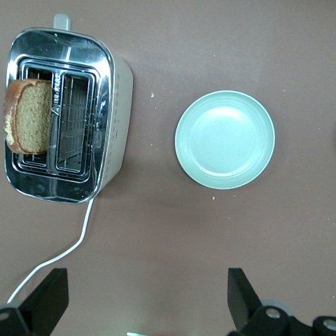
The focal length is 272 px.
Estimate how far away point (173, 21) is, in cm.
52.0
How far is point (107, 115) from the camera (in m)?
0.387
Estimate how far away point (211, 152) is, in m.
0.566
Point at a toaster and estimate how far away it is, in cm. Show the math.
Location: (110, 104)
Edge pixels: (62, 201), (72, 32)
Span in the image = sqrt((72 - 62)^2 + (201 - 32)^2) = 169 px
Real span: about 24.2 cm
Depth = focal length * real span / span in the image = 272 * 24.2 / 169 = 38.9 cm
